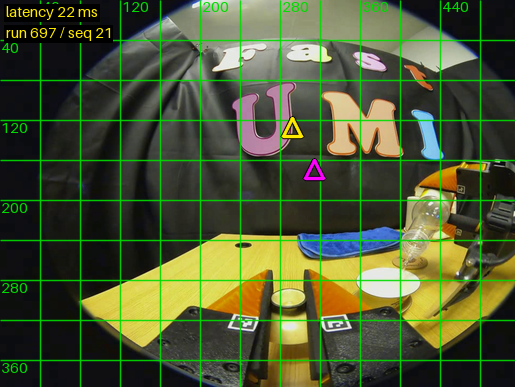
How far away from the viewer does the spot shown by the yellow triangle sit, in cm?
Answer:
approx. 62.4 centimetres
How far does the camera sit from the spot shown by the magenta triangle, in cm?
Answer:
approx. 61.9 centimetres
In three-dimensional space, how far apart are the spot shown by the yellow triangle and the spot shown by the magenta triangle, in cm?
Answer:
approx. 21.1 centimetres
